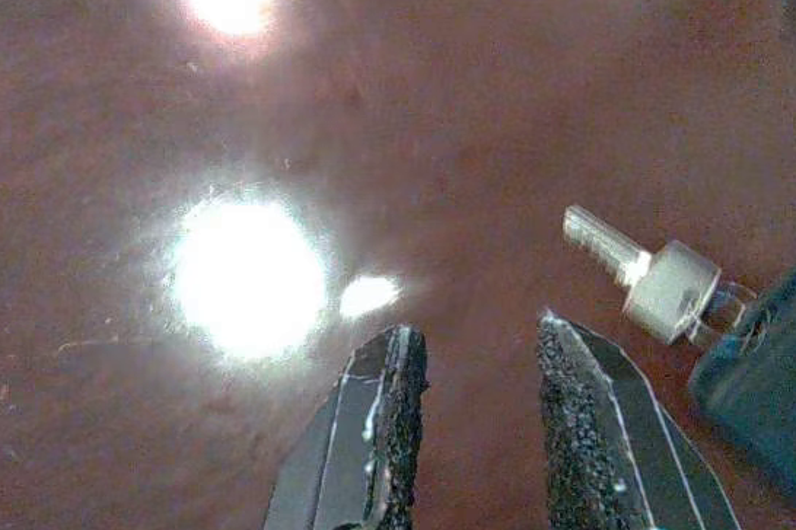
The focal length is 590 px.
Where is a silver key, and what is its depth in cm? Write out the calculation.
Position in the image: (672, 283)
Endpoints: (565, 225), (703, 312)
Size in pixels = sqrt((703 - 565)^2 + (312 - 225)^2) = 163 px
True size: about 4.9 cm
Depth = focal length * true size / size in pixels = 590 * 4.9 / 163 = 17.7 cm
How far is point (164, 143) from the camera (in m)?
0.22
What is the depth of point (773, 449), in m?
0.15
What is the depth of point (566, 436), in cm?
8.9
